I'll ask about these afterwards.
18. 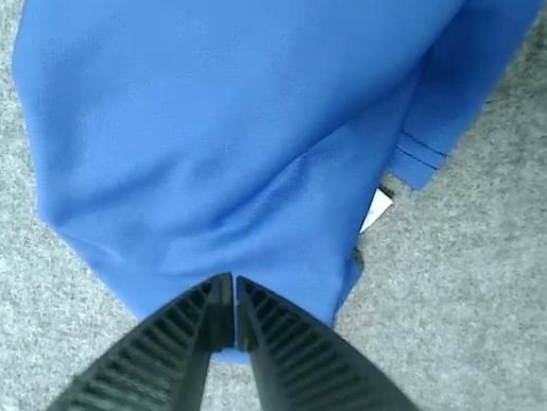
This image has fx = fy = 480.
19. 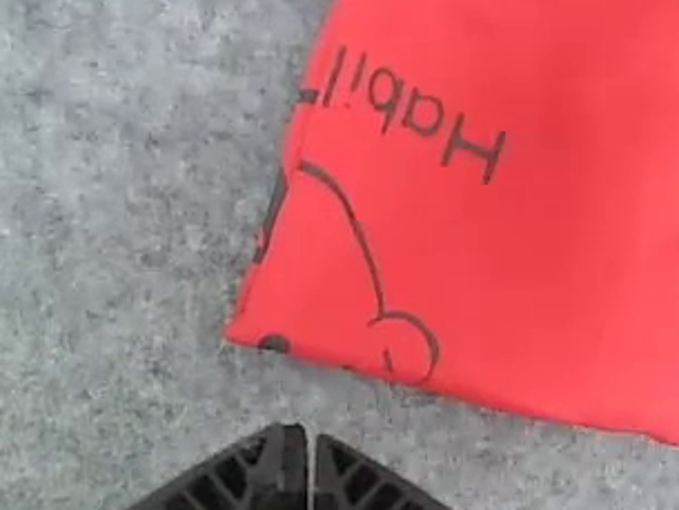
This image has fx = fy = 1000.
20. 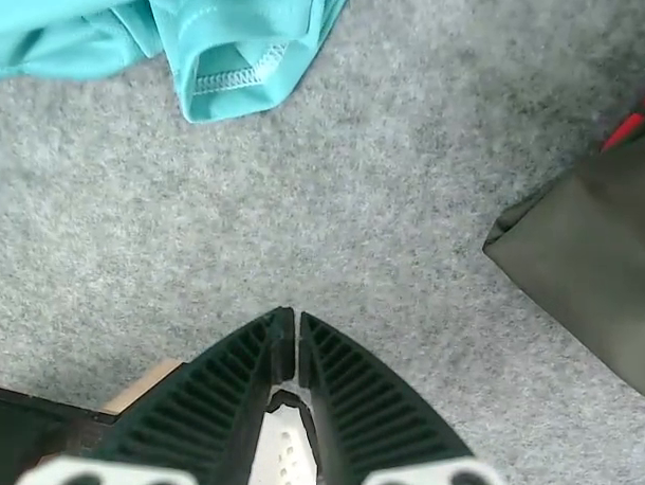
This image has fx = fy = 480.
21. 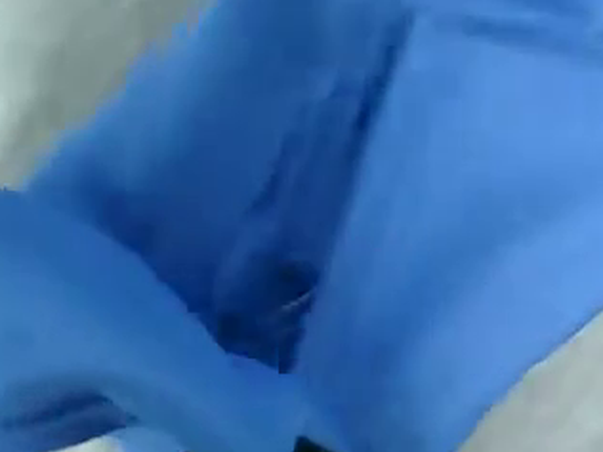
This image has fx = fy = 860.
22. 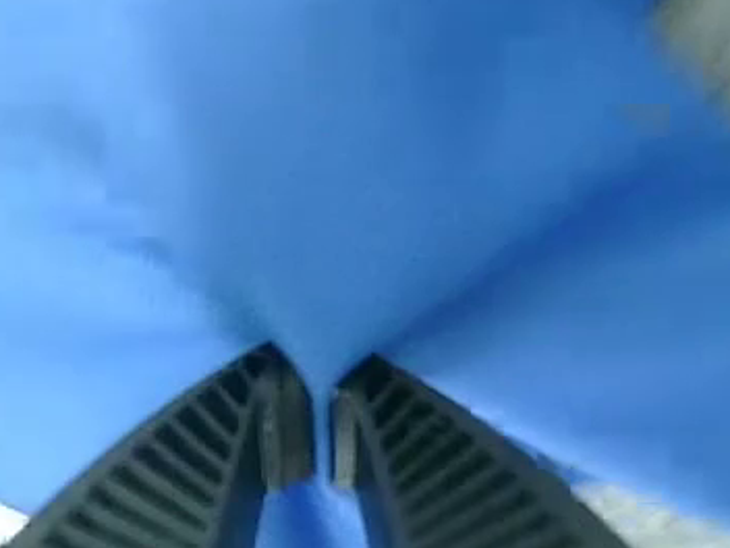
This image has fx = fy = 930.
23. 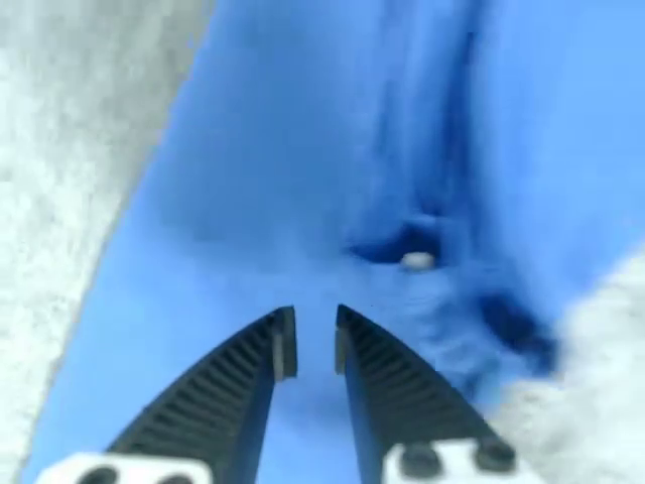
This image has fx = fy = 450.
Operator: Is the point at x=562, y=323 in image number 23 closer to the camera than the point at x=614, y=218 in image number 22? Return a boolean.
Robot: True
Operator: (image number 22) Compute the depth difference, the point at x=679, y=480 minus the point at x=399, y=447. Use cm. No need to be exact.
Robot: 8
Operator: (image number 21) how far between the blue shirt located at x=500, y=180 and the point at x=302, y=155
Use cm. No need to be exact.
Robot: 5
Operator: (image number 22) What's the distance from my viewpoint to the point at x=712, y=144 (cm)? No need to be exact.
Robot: 18
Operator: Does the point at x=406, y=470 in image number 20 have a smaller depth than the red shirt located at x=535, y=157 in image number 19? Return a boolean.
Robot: True
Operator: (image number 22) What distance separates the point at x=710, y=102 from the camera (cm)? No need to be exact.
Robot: 18
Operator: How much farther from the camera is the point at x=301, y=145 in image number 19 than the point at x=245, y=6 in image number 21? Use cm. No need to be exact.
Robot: 7
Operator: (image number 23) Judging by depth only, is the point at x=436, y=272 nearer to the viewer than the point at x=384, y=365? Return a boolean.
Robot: False
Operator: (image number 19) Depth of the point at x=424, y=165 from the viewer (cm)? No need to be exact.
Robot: 29
